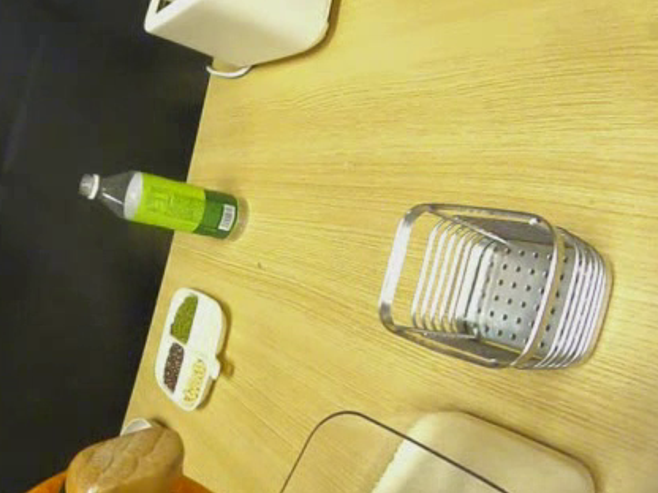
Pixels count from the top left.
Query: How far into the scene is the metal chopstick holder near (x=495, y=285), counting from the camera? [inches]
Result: About 12.7 in
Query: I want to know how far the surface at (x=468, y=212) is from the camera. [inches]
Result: About 12.8 in
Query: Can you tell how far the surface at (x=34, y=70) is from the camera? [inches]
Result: About 24.0 in
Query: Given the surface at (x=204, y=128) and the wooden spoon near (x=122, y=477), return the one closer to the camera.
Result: The wooden spoon near (x=122, y=477)
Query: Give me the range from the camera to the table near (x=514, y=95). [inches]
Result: About 12.8 in
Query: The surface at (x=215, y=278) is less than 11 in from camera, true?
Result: No
